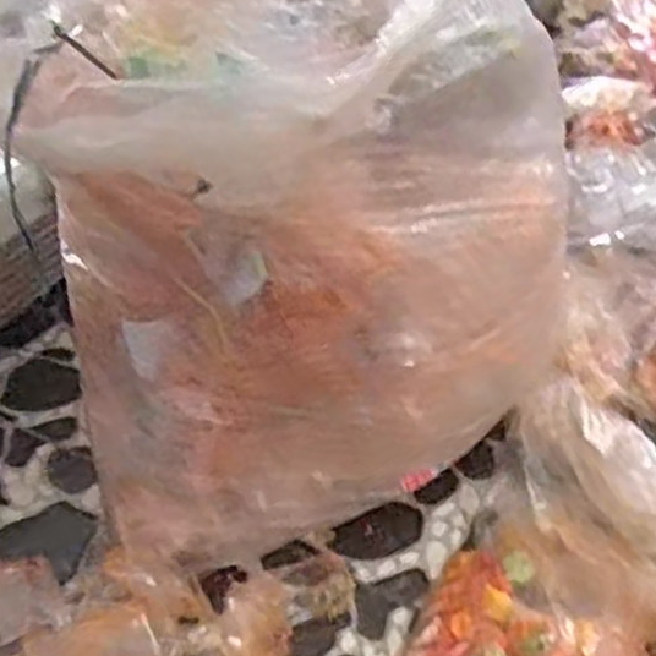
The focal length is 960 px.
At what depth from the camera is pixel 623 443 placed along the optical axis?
0.842 m

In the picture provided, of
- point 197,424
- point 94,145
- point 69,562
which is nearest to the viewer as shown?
point 94,145

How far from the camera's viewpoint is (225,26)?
612 millimetres

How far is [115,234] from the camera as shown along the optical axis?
29.87 inches

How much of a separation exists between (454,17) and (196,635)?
52.3cm

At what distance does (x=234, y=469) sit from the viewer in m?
0.838

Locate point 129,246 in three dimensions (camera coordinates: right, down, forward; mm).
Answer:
(-159, -65, 763)

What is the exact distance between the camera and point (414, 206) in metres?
0.684

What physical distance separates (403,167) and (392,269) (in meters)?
0.078

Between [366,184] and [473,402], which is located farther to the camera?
[473,402]

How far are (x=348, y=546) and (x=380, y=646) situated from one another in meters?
0.119

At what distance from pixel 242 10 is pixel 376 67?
0.092 m

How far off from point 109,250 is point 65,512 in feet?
0.984

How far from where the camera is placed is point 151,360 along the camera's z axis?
824 mm

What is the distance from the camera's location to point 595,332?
1001mm

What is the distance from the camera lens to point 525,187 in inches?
28.13

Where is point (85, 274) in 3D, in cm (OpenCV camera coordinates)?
(-21.6, -4.8, 84.9)

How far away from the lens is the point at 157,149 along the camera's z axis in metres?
0.603

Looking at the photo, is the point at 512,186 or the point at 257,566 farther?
the point at 257,566

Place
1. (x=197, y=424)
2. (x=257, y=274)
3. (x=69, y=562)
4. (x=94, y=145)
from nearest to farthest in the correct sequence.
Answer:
(x=94, y=145)
(x=257, y=274)
(x=197, y=424)
(x=69, y=562)

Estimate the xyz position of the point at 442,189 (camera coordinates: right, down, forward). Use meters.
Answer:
(0.082, -0.100, 0.693)

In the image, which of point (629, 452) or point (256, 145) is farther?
point (629, 452)

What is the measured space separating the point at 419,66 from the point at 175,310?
291mm
